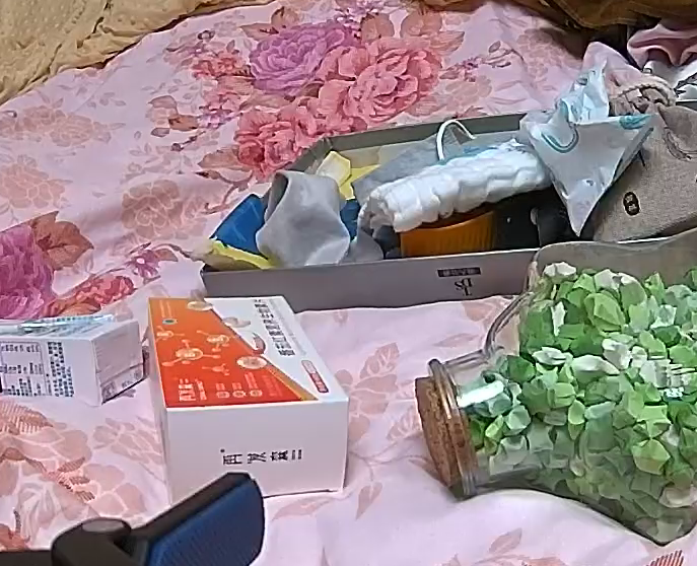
| less depth (pixel <166, 408> vs the shallow grey rectangular tray located at <392, 288>) | Pixel <166, 408> |
| range pixel <28, 44> to the taupe drawstring bag located at <690, 183> | 0.934m |
| crumpled pale printed pouch position in the image | <586, 152> |
| rolled white knitted cloth in frame | 1 |
